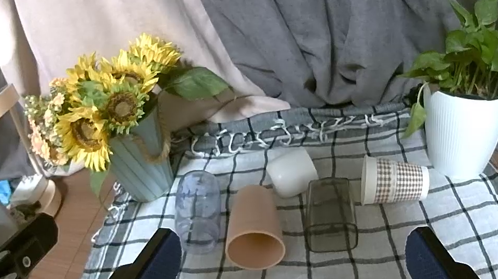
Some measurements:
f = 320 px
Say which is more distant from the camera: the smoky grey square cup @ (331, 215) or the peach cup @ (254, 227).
smoky grey square cup
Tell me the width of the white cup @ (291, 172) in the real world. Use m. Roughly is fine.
0.07
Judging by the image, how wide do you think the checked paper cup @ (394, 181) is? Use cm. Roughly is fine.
6
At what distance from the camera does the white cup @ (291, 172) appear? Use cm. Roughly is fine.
47
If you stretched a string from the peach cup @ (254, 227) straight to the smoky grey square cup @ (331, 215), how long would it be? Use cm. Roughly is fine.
13
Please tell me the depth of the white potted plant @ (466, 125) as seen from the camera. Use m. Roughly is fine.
0.39
